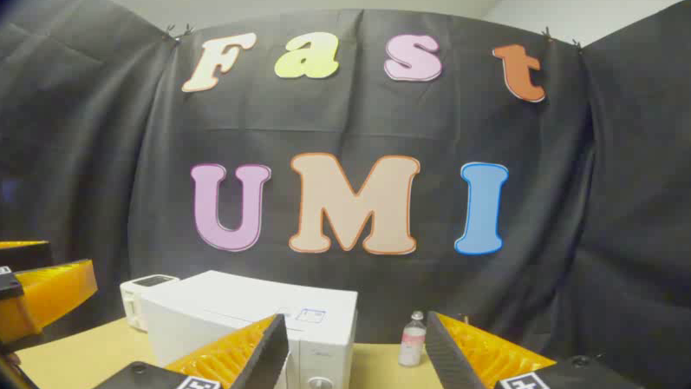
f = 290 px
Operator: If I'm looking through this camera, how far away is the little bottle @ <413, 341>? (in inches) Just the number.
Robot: 24.8
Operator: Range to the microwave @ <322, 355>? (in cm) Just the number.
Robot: 38.5
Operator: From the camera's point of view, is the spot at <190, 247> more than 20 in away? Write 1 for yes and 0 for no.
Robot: 1
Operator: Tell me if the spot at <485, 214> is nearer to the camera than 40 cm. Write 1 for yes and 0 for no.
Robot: 0
